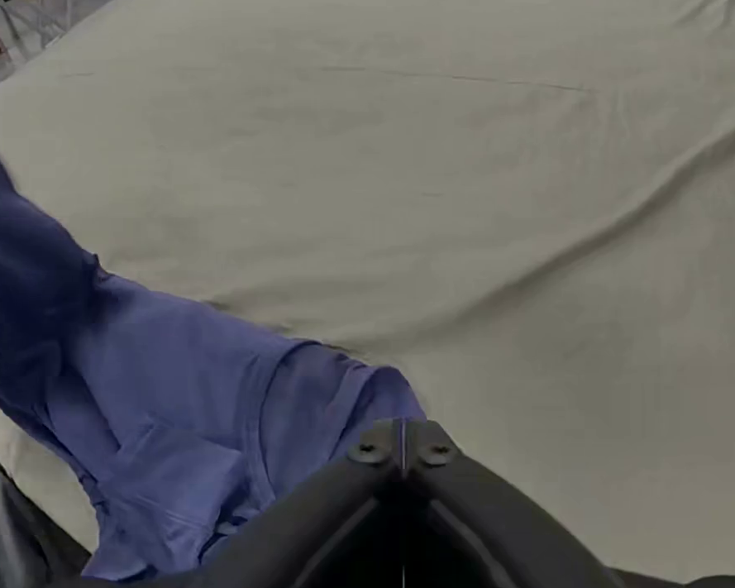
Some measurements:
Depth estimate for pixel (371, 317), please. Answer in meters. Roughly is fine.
0.36
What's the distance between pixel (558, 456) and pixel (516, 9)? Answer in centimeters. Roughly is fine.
67
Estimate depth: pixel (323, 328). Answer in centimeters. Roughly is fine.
36
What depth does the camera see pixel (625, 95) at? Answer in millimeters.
459
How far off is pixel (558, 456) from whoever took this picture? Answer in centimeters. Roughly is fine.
28
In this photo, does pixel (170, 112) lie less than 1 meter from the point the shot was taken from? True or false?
true
